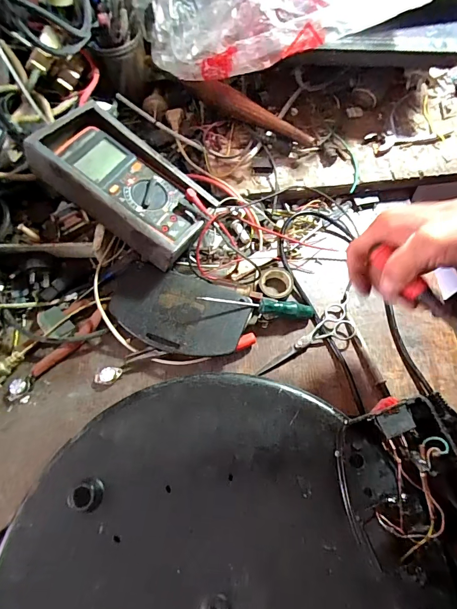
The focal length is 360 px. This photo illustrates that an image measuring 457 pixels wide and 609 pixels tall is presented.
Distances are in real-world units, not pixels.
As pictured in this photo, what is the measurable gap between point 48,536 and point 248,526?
0.509 feet

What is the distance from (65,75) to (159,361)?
1.420 ft

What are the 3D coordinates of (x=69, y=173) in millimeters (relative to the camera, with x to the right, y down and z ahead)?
(-176, -145, 403)

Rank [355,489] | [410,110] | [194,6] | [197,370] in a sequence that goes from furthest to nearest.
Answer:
[410,110]
[194,6]
[197,370]
[355,489]

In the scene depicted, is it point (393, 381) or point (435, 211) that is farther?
point (393, 381)

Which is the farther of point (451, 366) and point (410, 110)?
point (410, 110)

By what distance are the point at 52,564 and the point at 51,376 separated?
0.204 metres

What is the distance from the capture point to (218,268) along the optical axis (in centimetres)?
48.5

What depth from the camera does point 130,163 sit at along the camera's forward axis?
453mm

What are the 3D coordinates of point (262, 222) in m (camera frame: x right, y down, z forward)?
(0.048, -0.114, 0.509)

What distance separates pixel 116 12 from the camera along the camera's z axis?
48.5 cm

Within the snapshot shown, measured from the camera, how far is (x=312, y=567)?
27.0 cm

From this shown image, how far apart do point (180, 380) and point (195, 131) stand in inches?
15.54

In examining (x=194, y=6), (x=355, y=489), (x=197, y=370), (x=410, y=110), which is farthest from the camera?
(x=410, y=110)

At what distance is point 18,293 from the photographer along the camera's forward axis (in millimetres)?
460

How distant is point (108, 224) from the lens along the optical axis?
0.438m

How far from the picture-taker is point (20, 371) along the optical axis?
429 millimetres

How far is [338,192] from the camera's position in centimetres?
51.5

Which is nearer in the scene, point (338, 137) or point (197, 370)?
point (197, 370)

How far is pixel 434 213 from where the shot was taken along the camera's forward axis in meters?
0.300

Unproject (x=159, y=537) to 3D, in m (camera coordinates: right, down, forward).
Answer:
(-0.052, 0.178, 0.278)

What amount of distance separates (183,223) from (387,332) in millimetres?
287

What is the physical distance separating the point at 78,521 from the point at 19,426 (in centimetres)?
17.2
